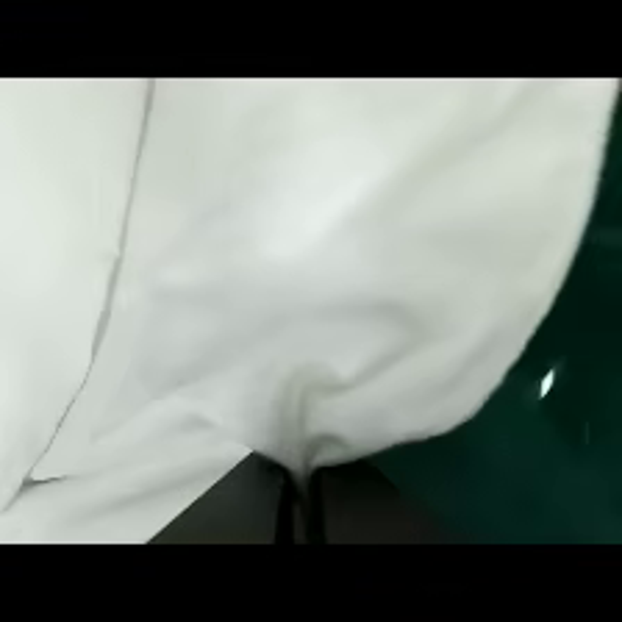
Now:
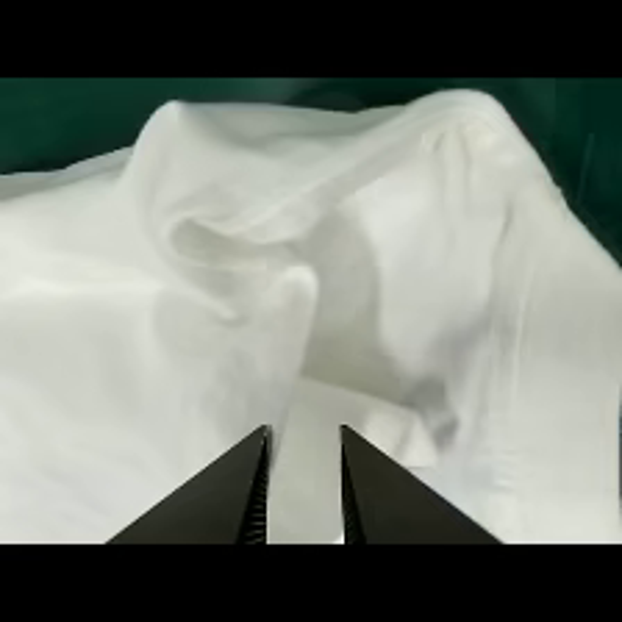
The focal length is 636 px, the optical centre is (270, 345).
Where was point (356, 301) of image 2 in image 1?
out of view
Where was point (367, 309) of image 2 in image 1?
out of view
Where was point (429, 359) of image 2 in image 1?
out of view
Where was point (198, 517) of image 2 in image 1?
on the gripper
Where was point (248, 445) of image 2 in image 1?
on the gripper
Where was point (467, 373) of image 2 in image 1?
out of view
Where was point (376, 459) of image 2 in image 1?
on the gripper
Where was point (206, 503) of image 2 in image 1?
on the gripper
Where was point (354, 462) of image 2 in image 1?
on the gripper
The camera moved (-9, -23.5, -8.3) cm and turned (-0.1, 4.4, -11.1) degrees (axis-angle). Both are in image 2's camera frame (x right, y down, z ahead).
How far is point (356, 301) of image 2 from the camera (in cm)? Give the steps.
Same point in image 1: out of view, so can't triangulate
Estimated depth ~ 19.8 cm
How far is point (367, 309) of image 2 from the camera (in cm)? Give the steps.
Same point in image 1: out of view, so can't triangulate
Estimated depth ~ 19.8 cm
